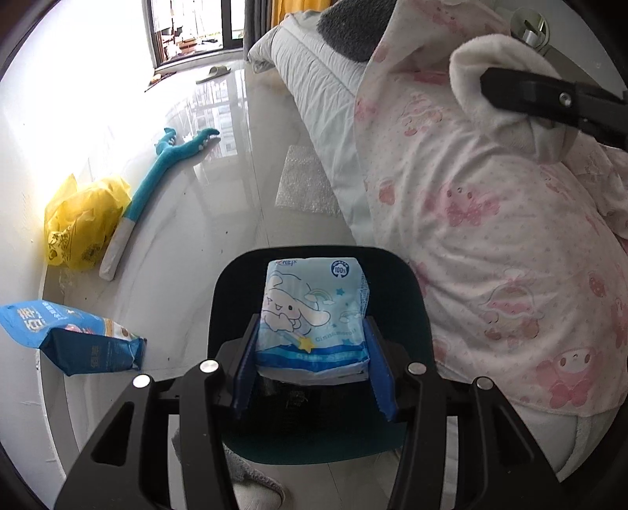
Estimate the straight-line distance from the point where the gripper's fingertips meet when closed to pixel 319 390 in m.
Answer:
0.374

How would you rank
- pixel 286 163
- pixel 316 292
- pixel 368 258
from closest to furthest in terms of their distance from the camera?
pixel 316 292 → pixel 368 258 → pixel 286 163

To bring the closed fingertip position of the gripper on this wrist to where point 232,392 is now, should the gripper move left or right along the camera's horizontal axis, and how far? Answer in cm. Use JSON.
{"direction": "left", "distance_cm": 2.6}

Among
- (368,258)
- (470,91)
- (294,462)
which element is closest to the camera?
(470,91)

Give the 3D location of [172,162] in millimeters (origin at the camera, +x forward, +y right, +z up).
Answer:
(681, -482, 336)

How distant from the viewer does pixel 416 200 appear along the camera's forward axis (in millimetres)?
222

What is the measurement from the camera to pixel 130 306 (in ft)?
1.549

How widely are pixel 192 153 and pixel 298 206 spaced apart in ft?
1.460

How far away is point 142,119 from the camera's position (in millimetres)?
864

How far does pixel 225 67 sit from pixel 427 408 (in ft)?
5.809

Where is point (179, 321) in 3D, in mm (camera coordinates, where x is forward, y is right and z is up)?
(476, -301, -139)

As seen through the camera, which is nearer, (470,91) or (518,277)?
(470,91)

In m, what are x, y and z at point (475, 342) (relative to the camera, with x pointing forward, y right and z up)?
(0.164, 0.140, -0.070)

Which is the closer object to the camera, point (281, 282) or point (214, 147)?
point (281, 282)

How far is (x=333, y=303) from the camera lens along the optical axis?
125mm

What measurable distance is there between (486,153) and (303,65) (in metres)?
0.521

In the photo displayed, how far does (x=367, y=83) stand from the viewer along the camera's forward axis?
8.89 inches

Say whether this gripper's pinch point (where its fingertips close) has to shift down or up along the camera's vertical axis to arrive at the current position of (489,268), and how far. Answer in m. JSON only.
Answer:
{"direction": "up", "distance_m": 0.028}

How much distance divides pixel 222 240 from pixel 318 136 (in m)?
0.341

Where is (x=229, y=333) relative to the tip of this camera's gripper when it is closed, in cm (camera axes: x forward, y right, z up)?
(9.2, -8.2, -3.8)

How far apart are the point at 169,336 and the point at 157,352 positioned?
0.052m

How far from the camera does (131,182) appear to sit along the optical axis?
2.147ft

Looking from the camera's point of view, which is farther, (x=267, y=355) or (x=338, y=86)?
(x=338, y=86)

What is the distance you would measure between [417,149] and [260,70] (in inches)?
48.96

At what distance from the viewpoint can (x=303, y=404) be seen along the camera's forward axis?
1.326 ft

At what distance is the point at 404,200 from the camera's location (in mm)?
237

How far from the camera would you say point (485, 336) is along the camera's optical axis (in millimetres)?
154
